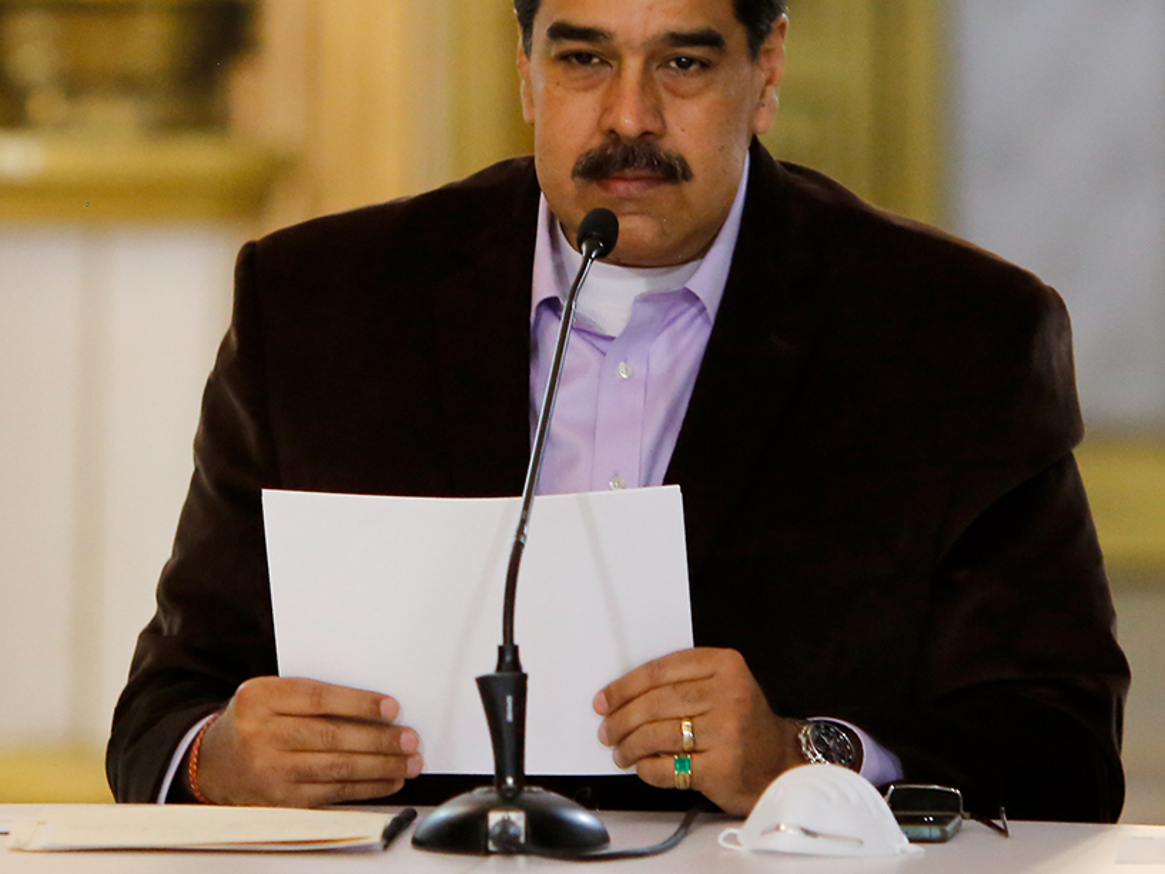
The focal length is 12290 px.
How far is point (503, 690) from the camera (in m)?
6.131
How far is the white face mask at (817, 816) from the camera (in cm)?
613.2
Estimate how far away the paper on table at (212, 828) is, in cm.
616.1
